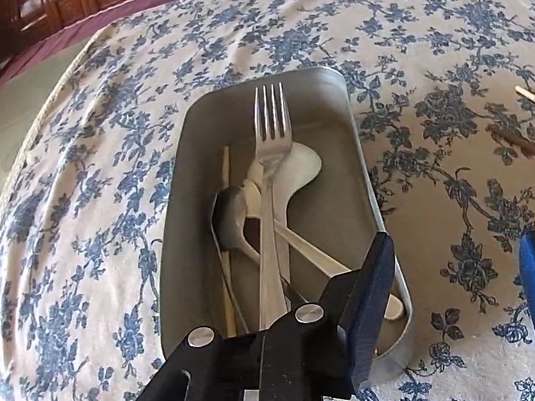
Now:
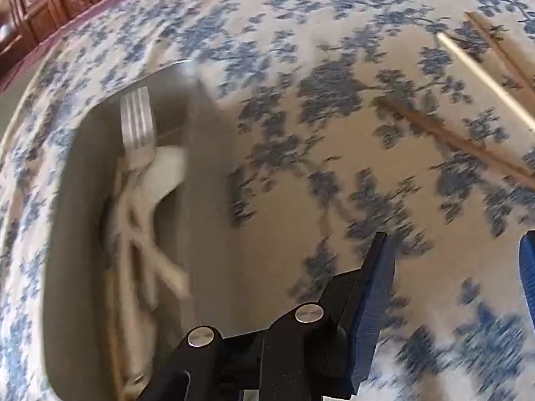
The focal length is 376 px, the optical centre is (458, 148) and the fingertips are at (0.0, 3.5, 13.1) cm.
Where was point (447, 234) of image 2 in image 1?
out of view
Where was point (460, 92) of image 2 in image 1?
out of view
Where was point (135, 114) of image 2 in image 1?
[270, 107]
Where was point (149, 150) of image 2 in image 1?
[285, 143]
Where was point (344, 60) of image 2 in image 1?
[453, 90]
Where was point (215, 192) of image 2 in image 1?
[369, 186]
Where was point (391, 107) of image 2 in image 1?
[503, 134]
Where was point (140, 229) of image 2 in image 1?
[276, 215]
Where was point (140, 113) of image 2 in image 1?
[275, 106]
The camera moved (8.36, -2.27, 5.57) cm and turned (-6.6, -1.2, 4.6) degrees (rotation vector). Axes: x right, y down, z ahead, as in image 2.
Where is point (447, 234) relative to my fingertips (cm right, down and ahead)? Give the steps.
Same point in image 1: out of view, so can't triangulate
Depth by eye ≈ 18.6 cm
Right of the camera = (x - centre x) * depth / focal length = (447 - 458) * 18.6 / 376 = -0.5 cm
Down from the camera = (y - centre y) * depth / focal length = (234 - 148) * 18.6 / 376 = 4.3 cm
From the fingertips = (right, down, depth) - fingertips = (-0.5, 4.3, 18.6) - (0.0, 3.5, 13.1) = (-0.5, 0.8, 5.5) cm
Is that point where the fingertips would close? no
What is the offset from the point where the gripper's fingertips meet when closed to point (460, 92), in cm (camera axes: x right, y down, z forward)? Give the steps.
Same point in image 1: out of view, so can't triangulate
Depth by eye ≈ 24.9 cm
Right of the camera = (x - centre x) * depth / focal length = (460 - 458) * 24.9 / 376 = 0.1 cm
Down from the camera = (y - centre y) * depth / focal length = (92 - 148) * 24.9 / 376 = -3.7 cm
From the fingertips = (right, down, depth) - fingertips = (0.1, -3.7, 24.9) - (0.0, 3.5, 13.1) = (0.1, -7.2, 11.8) cm
Is that point where the fingertips would close? no
